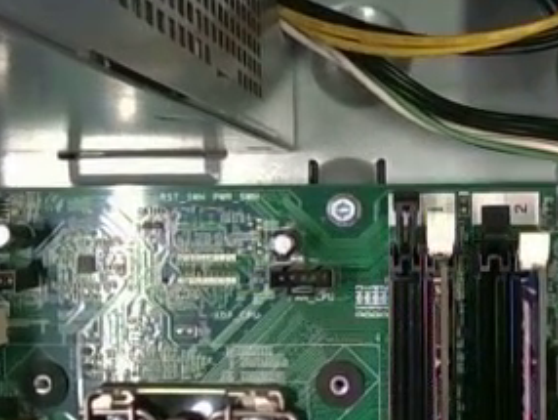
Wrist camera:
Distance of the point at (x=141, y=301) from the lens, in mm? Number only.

199

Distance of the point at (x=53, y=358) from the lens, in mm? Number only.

203

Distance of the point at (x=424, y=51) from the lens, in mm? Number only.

164

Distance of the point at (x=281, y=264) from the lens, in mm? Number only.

193

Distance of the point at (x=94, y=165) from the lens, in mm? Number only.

205

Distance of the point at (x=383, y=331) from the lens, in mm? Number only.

188

